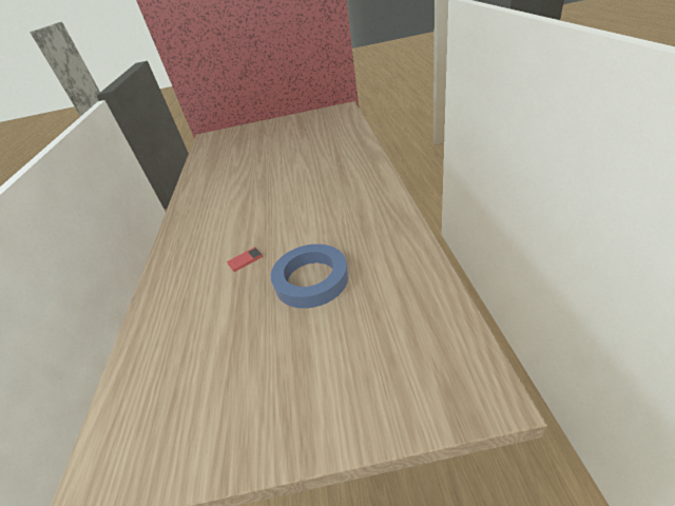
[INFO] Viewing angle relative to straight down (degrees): 50
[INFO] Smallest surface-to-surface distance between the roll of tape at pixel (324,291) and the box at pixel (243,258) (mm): 54
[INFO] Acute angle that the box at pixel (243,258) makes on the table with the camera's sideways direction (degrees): 35
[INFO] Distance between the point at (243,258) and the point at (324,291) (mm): 185
